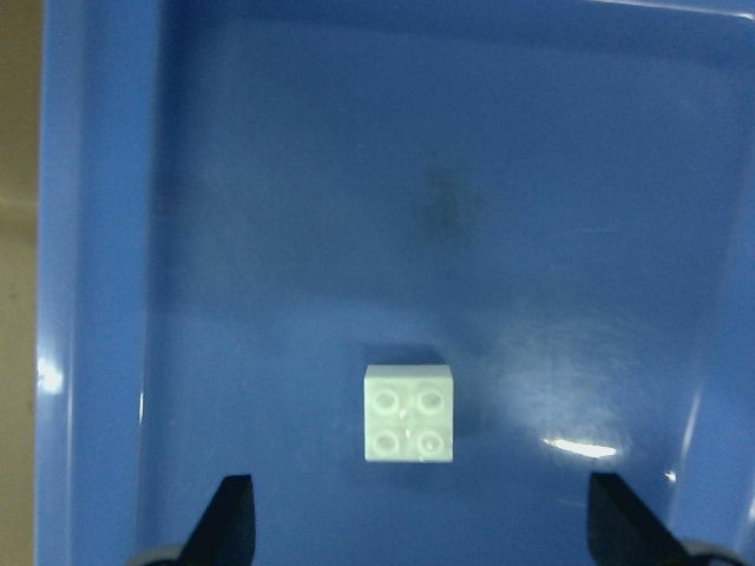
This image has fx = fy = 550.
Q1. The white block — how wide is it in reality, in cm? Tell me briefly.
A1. That'd be about 3.1 cm.

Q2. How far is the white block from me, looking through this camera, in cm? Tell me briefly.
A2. Somewhere near 19.3 cm.

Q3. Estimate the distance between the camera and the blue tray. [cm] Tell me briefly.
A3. The blue tray sits about 20.4 cm away.

